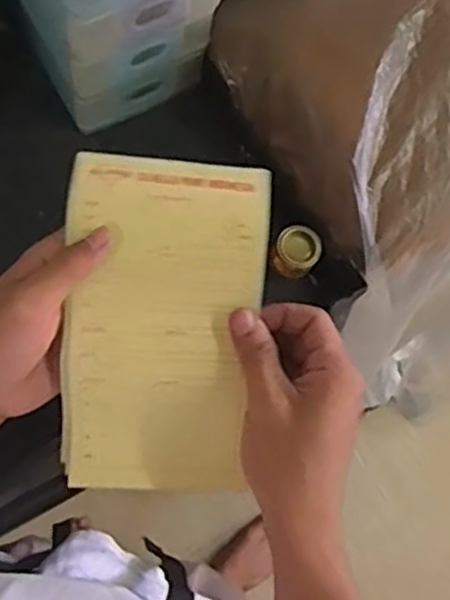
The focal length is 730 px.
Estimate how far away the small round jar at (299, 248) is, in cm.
65.9
